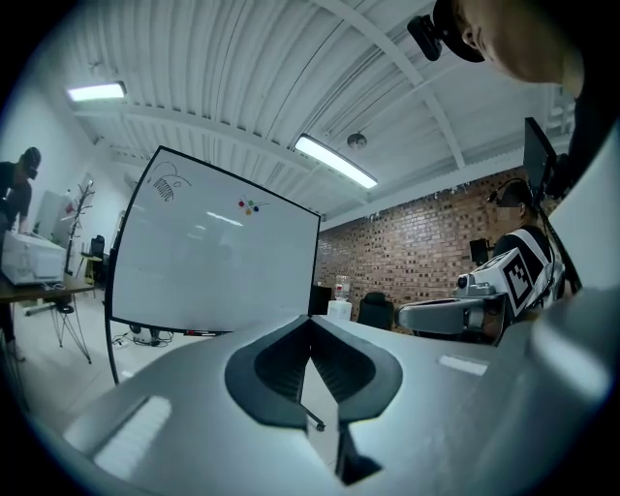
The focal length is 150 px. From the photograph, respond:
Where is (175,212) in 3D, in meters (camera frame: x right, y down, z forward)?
(-0.657, -0.163, 0.560)

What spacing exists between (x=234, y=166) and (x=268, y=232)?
222.5cm

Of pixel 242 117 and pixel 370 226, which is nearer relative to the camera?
pixel 242 117

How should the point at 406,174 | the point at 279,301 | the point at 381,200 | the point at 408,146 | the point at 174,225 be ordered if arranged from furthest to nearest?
1. the point at 381,200
2. the point at 406,174
3. the point at 408,146
4. the point at 279,301
5. the point at 174,225

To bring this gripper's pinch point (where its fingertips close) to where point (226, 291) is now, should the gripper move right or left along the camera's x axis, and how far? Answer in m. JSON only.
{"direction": "left", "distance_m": 0.454}

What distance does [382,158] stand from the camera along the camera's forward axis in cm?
180.5

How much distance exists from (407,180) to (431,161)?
51.0 cm

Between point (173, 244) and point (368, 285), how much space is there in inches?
98.39

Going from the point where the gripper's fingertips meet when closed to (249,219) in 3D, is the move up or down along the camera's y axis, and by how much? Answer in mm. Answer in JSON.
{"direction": "up", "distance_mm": 210}

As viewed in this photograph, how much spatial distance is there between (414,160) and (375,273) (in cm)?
184.6

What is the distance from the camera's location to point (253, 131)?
5.228ft

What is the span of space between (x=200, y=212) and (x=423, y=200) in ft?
8.37

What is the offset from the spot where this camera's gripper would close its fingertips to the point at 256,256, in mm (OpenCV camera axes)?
(-325, 8, 724)

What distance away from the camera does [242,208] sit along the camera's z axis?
2.620 ft

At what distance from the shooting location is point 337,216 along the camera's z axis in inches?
135.75

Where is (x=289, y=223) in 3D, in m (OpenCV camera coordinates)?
(-0.146, -0.159, 1.010)

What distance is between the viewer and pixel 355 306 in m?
2.44

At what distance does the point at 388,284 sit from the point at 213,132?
320.5cm

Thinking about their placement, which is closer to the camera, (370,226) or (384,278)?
(384,278)

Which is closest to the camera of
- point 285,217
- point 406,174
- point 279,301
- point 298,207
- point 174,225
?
point 174,225

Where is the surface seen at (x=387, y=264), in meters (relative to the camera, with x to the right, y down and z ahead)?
(1.210, 0.296, 2.110)

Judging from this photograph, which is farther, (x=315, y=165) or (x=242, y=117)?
(x=315, y=165)

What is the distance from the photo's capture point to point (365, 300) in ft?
6.83

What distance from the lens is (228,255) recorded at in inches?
28.59

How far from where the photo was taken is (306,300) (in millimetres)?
1053

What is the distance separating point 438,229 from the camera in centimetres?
155.6

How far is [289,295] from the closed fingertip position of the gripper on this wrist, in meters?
0.91
